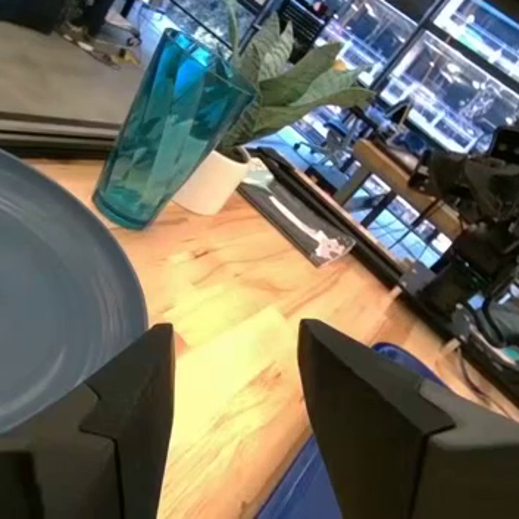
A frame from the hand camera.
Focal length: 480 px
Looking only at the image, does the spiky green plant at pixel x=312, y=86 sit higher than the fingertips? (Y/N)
Y
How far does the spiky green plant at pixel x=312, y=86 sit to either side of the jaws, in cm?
11.5 cm right
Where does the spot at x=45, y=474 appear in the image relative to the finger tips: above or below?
below
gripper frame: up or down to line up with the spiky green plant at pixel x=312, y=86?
up
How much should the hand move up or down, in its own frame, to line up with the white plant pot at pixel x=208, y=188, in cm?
5.1 cm down
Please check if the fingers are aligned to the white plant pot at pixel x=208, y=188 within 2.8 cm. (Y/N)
N
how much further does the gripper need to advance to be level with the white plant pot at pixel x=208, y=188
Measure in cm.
about 42.5 cm
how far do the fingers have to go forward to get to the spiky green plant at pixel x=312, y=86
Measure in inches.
about 17.0 in
